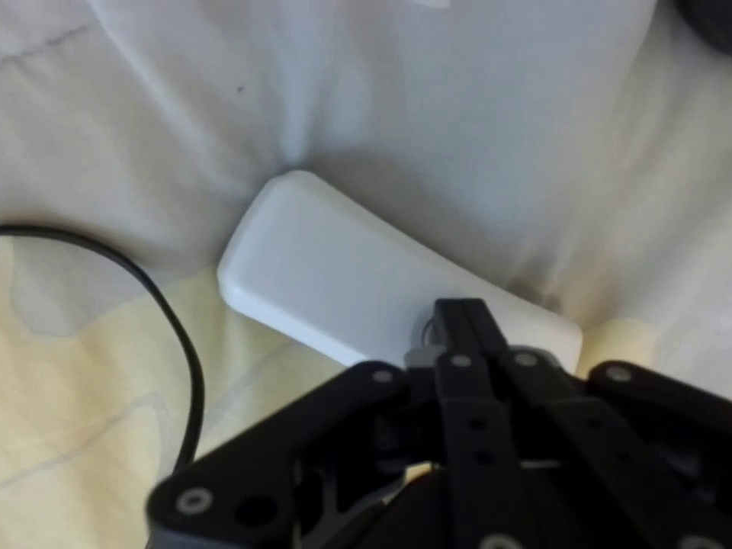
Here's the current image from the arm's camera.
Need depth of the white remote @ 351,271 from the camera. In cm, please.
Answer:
Relative to the camera, the white remote @ 351,271 sits at a depth of 16.6 centimeters.
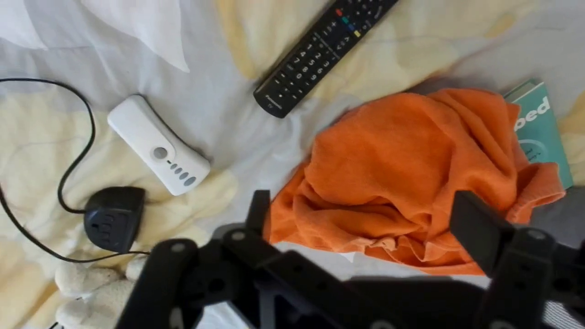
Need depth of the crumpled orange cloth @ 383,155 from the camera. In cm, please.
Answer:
Relative to the camera, the crumpled orange cloth @ 383,155 sits at a depth of 41.1 centimeters.
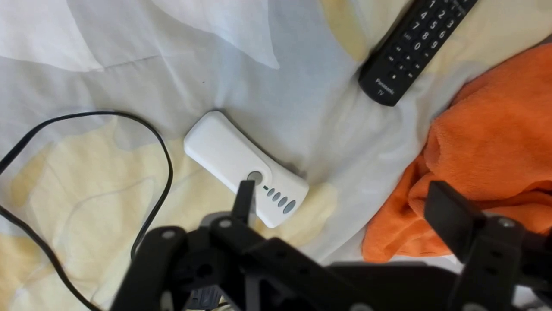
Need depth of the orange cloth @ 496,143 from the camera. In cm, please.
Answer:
Relative to the camera, the orange cloth @ 496,143 sits at a depth of 30.5 centimeters.
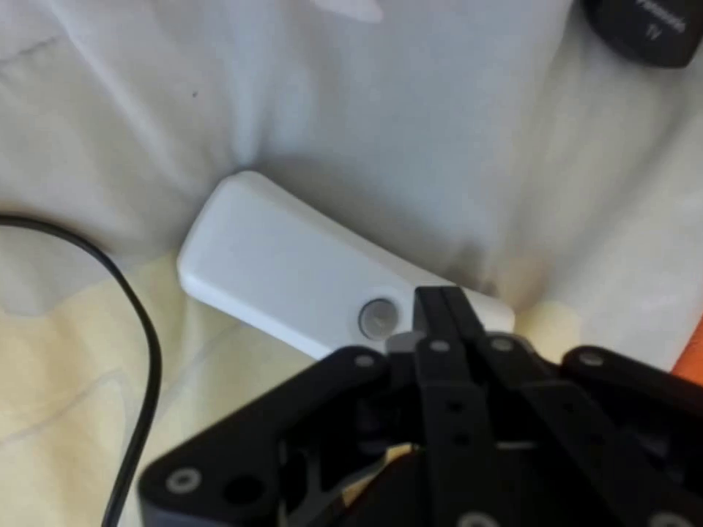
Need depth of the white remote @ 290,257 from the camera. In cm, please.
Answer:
Relative to the camera, the white remote @ 290,257 sits at a depth of 17.7 centimeters.
